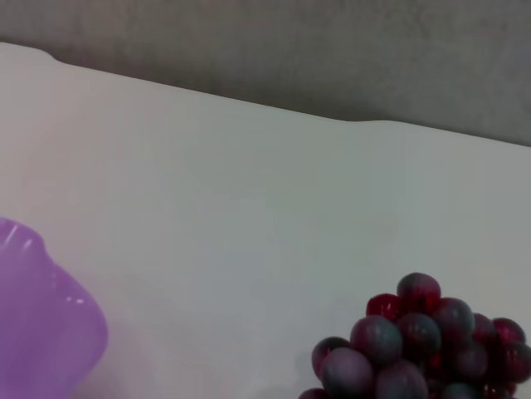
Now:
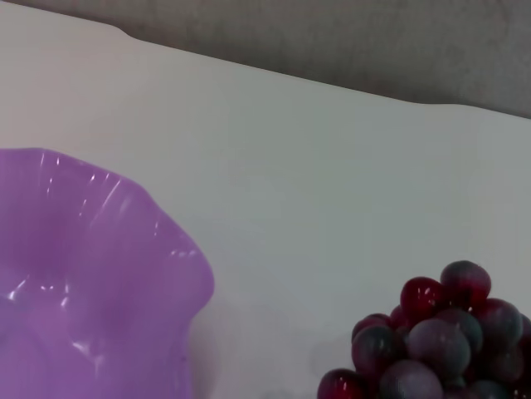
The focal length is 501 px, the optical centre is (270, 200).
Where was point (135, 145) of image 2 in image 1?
[51, 177]
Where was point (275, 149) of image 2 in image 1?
[200, 174]
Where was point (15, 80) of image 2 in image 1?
out of view
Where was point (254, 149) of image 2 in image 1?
[178, 175]
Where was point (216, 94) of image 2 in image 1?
[142, 118]
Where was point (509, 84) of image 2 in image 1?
[433, 99]
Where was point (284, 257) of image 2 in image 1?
[200, 290]
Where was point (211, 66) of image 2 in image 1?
[139, 88]
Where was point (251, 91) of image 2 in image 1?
[180, 113]
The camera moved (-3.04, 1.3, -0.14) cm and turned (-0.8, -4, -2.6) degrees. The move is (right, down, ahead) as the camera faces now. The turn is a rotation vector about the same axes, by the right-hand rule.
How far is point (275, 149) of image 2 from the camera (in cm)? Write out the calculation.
Match in image 1: (200, 174)
Lens distortion: small
Without the rotation = (200, 174) rotated by (0.8, 4, 2.6) degrees = (237, 165)
Shift in x = 237 − 275 = -38 px
Pixels from centre = 237 − 270 = -33 px
Depth = (focal length × move right − pixels from centre × move ahead) / shift = (501 × (-3.04) − (-33) × (-0.14)) / (-38) = (-1523.04 − 4.62) / (-38) = -1527.66 / (-38) = 40.2 cm
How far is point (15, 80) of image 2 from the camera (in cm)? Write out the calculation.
Match in image 1: out of view, so can't triangulate
Depth ≈ 45.0 cm
